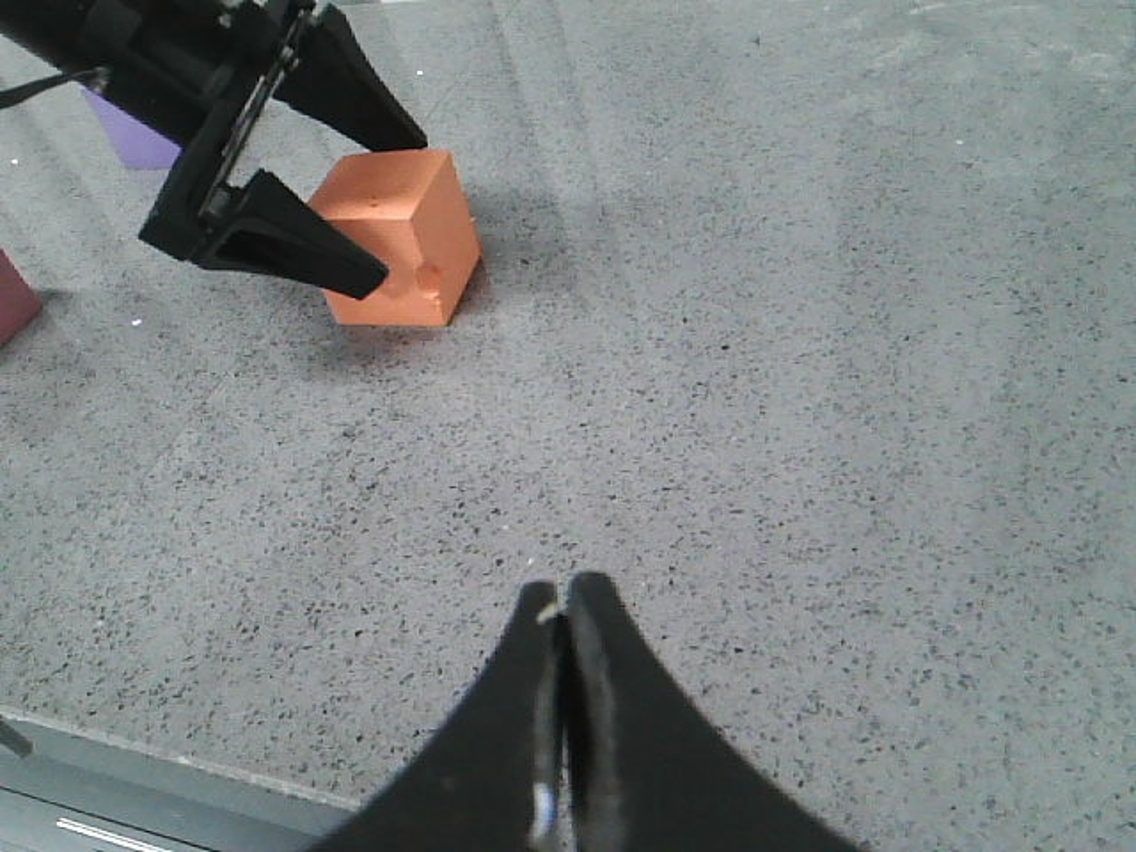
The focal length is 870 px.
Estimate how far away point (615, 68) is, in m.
0.59
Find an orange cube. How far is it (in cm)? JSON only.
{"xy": [400, 203], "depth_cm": 39.2}
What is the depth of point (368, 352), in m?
0.42
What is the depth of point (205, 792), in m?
0.29
